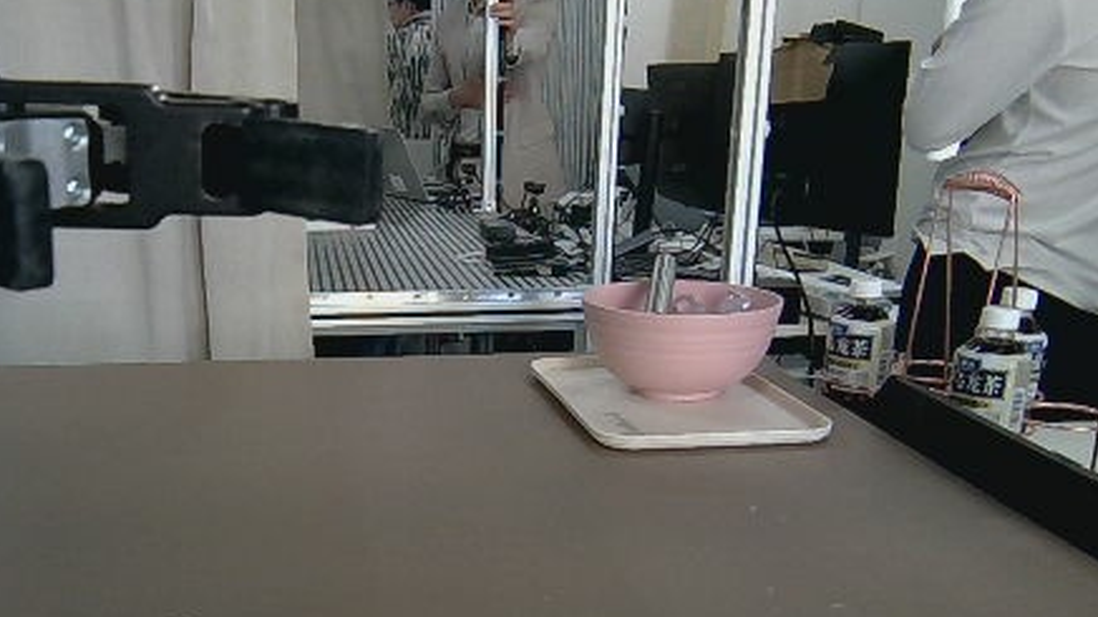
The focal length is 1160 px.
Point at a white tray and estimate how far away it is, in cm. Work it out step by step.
Location: (754, 414)
Edges: (556, 396), (829, 426)
Size in the image = √((829 - 556)² + (426 - 396)²) = 275 px
Actual size ≈ 26.0 cm
Distance from the camera = focal length × actual size / size in the image = 1160 × 26.0 / 275 = 109.7 cm
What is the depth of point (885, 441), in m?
1.040
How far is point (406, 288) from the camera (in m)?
2.038
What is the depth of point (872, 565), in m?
0.777
